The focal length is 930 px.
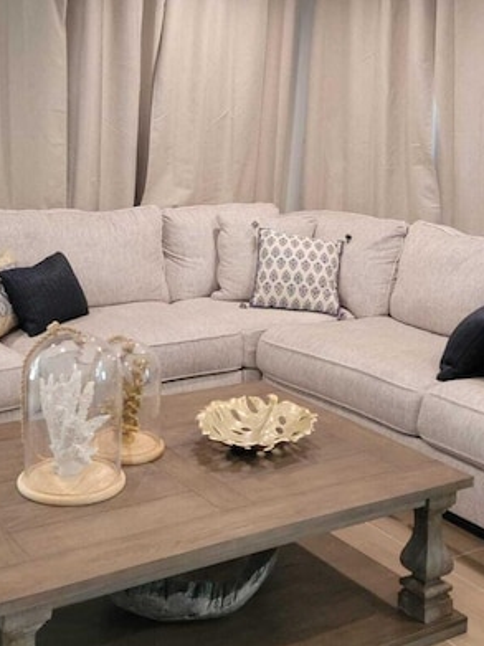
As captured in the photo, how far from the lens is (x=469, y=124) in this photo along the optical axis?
15.0 ft

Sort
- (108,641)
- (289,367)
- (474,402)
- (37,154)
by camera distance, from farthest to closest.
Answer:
(37,154), (289,367), (474,402), (108,641)

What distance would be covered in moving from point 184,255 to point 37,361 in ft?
7.42

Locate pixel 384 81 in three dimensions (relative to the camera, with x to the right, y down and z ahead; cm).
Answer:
(78, -131, 495)

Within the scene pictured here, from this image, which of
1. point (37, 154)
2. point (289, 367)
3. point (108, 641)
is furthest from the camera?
point (37, 154)

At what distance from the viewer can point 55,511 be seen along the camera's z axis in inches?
91.0

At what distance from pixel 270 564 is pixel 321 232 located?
2317 millimetres

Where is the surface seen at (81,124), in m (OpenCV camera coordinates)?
(-0.84, -1.04, 4.78)

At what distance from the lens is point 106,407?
242 centimetres

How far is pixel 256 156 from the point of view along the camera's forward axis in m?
5.45

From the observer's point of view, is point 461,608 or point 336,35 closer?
point 461,608

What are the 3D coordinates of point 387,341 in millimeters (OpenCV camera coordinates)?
(594, 64, 3886)

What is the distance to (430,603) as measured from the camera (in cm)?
271

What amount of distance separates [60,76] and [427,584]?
10.2ft

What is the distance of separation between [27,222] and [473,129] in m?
2.21

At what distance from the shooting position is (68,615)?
2.67 m

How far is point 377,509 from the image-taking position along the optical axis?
2451 millimetres

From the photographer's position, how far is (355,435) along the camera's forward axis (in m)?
2.91

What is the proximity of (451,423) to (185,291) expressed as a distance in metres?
1.79

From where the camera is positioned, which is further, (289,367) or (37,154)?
(37,154)

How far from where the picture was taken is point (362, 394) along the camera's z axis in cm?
357

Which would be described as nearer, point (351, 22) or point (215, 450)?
point (215, 450)

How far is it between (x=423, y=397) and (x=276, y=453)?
2.67ft
